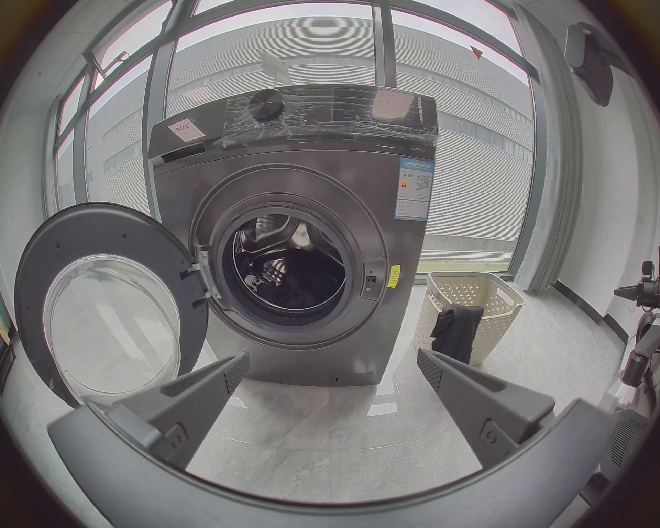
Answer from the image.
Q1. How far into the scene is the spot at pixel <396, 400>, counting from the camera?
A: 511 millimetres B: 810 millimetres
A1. A

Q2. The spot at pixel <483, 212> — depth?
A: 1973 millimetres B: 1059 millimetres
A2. B

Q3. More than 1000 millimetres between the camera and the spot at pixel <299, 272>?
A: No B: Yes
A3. A

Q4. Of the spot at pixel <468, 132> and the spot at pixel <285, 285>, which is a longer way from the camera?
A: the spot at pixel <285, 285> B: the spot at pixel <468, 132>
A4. B

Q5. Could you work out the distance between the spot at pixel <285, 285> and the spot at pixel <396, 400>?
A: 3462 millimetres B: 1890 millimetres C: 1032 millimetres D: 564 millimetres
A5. D

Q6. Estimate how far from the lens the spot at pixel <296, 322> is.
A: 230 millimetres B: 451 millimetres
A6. B

